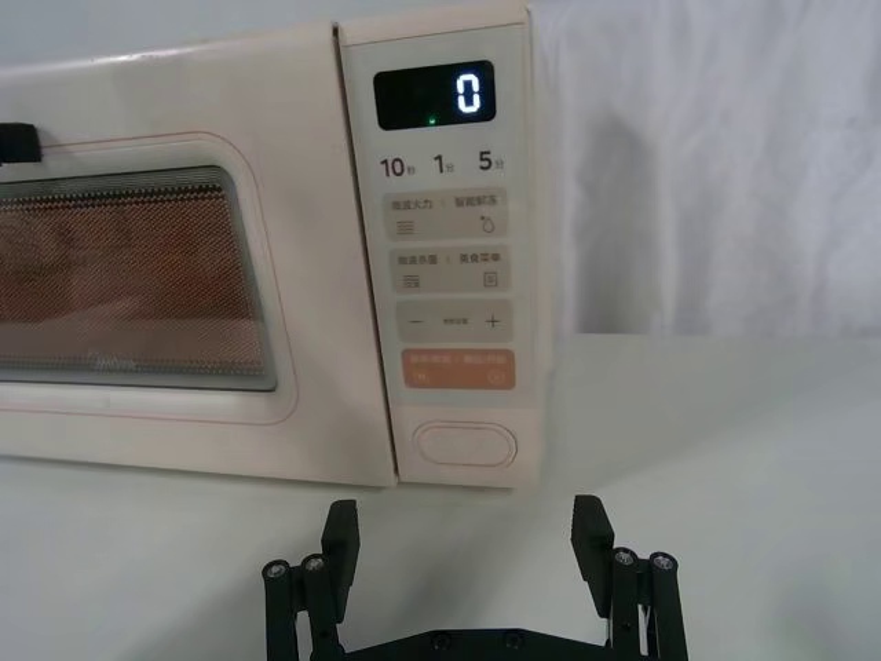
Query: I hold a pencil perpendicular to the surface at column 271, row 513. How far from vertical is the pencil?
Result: 0°.
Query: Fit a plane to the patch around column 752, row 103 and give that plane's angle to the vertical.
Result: 3°.
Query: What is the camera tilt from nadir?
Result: 67°.
